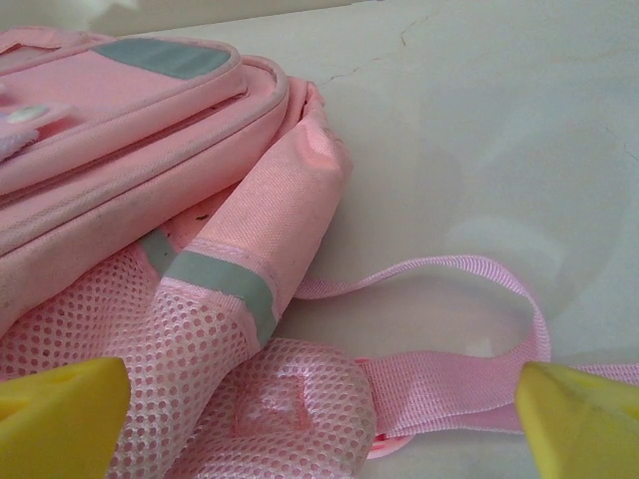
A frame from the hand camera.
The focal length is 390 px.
Operator: Tell me the distance from the viewpoint to the spot at [340, 426].
Robot: 120 millimeters
Operator: Distance, the spot at [340, 426] to the spot at [455, 275]?
Robot: 85 millimeters
Operator: What distance separates the spot at [41, 449] from the camera?
Robot: 67 millimeters
Operator: Find the real distance, not the image one, between the spot at [135, 59] and the spot at [401, 338].
Robot: 189 millimeters
